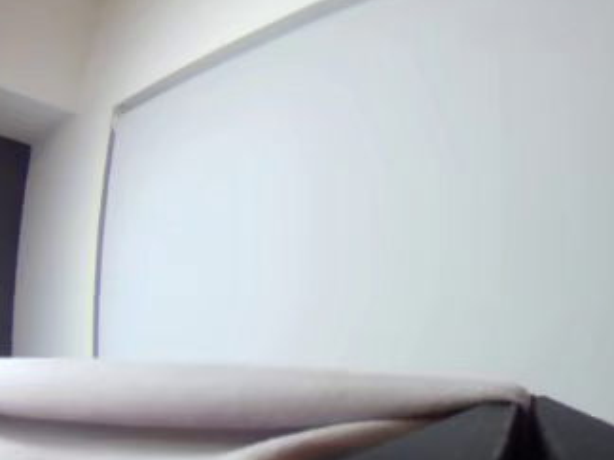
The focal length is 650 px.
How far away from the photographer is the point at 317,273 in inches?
36.69

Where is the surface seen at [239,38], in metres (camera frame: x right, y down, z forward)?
(-0.140, -0.351, 1.188)

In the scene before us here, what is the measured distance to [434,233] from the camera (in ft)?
2.655

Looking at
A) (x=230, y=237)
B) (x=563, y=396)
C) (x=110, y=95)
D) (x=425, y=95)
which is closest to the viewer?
(x=563, y=396)

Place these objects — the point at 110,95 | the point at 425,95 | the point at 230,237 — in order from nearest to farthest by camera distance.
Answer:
the point at 425,95 < the point at 230,237 < the point at 110,95

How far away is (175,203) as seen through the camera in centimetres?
120.9

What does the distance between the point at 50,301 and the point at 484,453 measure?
1.649 meters

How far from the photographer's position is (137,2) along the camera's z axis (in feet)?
5.142

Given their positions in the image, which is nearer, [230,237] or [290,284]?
[290,284]

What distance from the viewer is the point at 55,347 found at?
150.5 cm

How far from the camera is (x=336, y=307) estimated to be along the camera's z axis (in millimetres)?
898

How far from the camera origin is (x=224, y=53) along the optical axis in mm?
1212

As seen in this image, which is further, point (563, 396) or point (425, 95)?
point (425, 95)

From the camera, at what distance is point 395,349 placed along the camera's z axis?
82.0cm

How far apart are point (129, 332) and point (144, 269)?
4.96 inches

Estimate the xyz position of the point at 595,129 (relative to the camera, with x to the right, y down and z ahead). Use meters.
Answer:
(0.325, -0.118, 0.687)

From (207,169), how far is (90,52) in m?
0.796

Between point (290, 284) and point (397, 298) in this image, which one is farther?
point (290, 284)

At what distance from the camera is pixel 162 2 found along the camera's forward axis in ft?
4.813

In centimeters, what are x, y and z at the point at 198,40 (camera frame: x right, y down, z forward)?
(-24.1, -38.0, 129.8)

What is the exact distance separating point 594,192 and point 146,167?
0.912 meters

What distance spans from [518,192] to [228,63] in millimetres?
657

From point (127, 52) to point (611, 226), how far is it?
1.243m
